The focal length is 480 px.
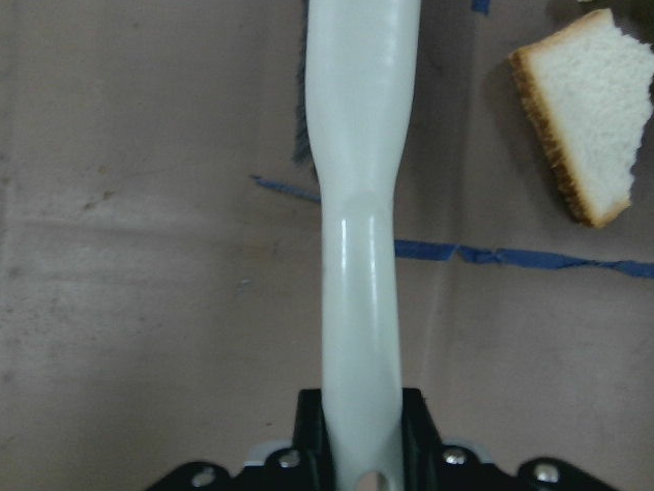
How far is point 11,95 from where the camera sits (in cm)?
26.1

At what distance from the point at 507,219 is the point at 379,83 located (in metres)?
0.17

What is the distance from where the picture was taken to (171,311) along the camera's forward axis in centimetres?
27.4

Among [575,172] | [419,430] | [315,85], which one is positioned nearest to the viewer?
[419,430]

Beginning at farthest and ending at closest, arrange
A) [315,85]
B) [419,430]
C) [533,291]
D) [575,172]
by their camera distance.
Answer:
1. [533,291]
2. [575,172]
3. [315,85]
4. [419,430]

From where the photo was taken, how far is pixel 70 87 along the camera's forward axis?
262 mm

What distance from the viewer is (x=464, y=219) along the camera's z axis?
0.28m

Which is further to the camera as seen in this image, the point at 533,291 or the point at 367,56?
the point at 533,291

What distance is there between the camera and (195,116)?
10.53 inches

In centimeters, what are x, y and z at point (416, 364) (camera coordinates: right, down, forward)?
(5.3, 7.1, 28.5)

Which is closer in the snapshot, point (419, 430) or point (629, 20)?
point (419, 430)

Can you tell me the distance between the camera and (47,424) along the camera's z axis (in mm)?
274

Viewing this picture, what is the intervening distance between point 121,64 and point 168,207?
0.08m

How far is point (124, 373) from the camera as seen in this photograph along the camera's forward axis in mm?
275

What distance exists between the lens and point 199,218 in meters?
0.27

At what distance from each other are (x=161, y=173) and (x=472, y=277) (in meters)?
0.19

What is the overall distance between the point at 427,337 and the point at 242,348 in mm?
109

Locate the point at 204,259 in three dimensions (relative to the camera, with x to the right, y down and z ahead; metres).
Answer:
(-0.070, 0.008, 0.273)

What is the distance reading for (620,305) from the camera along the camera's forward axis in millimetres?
290

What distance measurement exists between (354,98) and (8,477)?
29.1 centimetres

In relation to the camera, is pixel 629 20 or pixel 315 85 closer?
pixel 315 85

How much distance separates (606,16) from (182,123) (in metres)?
0.24

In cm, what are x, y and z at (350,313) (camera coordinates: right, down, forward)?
(0.7, 2.0, 13.9)
